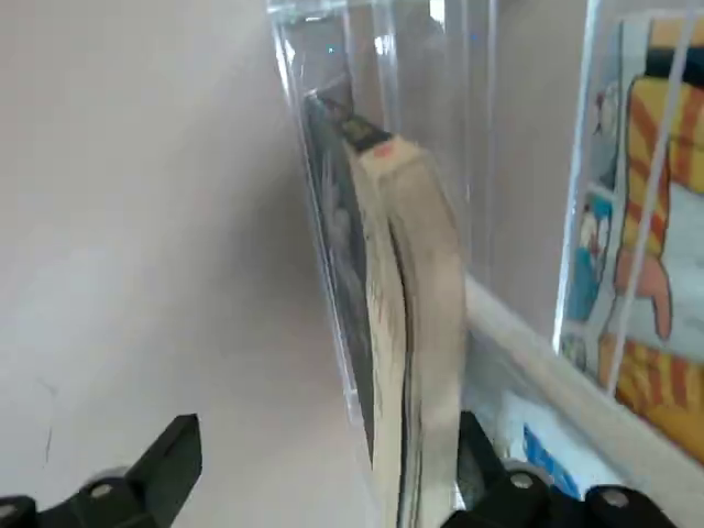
The book at column 414, row 285: how do the jaws need to move on all three axes to get there (inches)? Format: JSON Use signs: + is right and down and forward.
Answer: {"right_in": 0.9, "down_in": -2.2, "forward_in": -2.0}
Which way is the long three-layer storage rack at column 518, row 329 from the hand, and how far along each of the hand's axes (inches)? Format: JSON Count right and down and forward as positive.
Answer: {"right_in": 3.0, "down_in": -1.1, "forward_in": 0.8}
